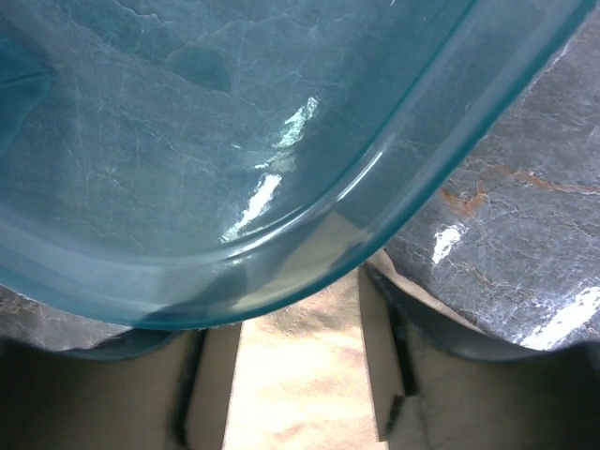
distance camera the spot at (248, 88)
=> 13.9 centimetres
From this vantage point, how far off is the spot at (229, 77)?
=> 13.9 centimetres
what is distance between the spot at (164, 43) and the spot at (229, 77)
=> 2.8 centimetres
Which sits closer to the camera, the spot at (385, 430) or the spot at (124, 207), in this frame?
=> the spot at (385, 430)
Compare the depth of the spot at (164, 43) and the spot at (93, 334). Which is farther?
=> the spot at (93, 334)
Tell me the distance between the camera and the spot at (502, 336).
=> 15.1 centimetres
